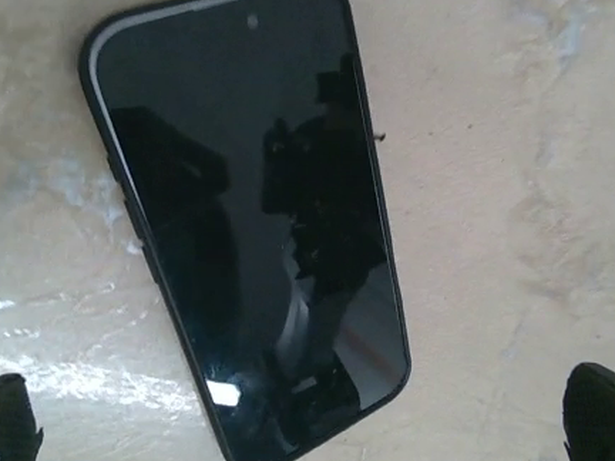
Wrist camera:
which of the surface at (200, 41) and the surface at (454, 350) does the camera see from farther away
Tell me briefly. Answer: The surface at (454, 350) is the more distant one.
which of the surface at (204, 281) and the surface at (520, 40) does the camera see from farther away
Tell me briefly. Answer: The surface at (520, 40) is the more distant one.
which of the surface at (406, 90) and the surface at (74, 32) does the camera see from farther away
Tell me briefly. Answer: The surface at (406, 90) is the more distant one.
How far from the surface at (520, 40) is the surface at (200, 41)? Tell me briefly. Answer: Roughly 12.4 cm.
please estimate depth for the surface at (407, 276)
Tell me briefly. Answer: Around 20.6 cm.
Now find how far the surface at (74, 32) is from the surface at (407, 276). Tell me briefly. Answer: It's about 13.7 cm.
